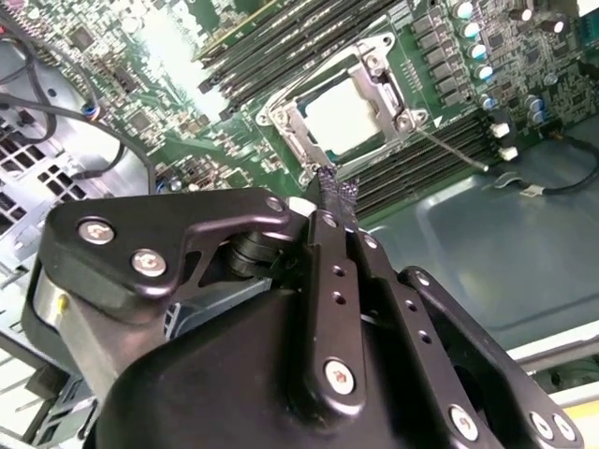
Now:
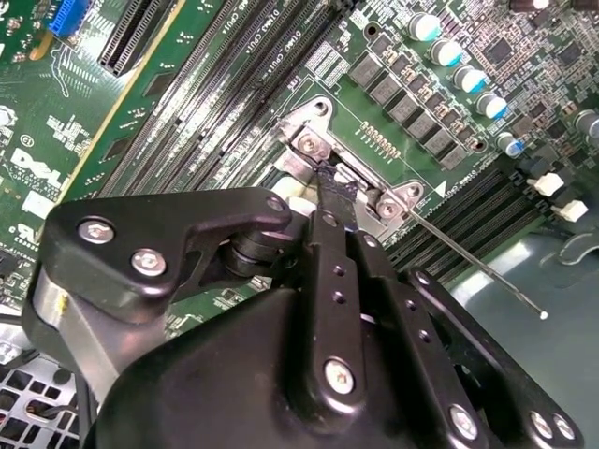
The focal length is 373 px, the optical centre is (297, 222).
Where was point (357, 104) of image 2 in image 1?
[409, 46]
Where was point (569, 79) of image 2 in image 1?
[528, 71]
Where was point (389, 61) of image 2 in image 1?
[436, 24]
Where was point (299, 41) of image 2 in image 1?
out of view
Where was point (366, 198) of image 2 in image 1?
[394, 112]
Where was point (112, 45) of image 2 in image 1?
out of view
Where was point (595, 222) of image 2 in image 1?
[519, 167]
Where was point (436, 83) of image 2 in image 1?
[457, 48]
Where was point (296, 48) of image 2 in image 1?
out of view
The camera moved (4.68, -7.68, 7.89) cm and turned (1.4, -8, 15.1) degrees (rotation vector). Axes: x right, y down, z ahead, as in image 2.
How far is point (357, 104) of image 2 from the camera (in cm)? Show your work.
In image 1: (409, 46)
Lens distortion: small
Without the rotation = (409, 46) rotated by (-1.4, 8, -15.1) degrees = (415, 19)
Parallax in y = 19 - 104 = -85 px
Pixels from centre = 19 - 222 = -203 px
Depth = (focal length * move down - pixels from centre * move ahead) / parallax = (373 * (-7.68) - (-203) * 7.89) / (-85) = (-2864.64 - (-1601.67)) / (-85) = -1262.97 / (-85) = 14.9 cm
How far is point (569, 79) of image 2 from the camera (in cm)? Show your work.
In image 1: (528, 71)
Lens distortion: small
Without the rotation = (528, 71) rotated by (-1.4, 8, -15.1) degrees = (551, 1)
Parallax in y = 1 - 79 = -78 px
Pixels from centre = 1 - 222 = -221 px
Depth = (focal length * move down - pixels from centre * move ahead) / parallax = (373 * (-7.68) - (-221) * 7.89) / (-78) = (-2864.64 - (-1743.69)) / (-78) = -1120.95 / (-78) = 14.4 cm
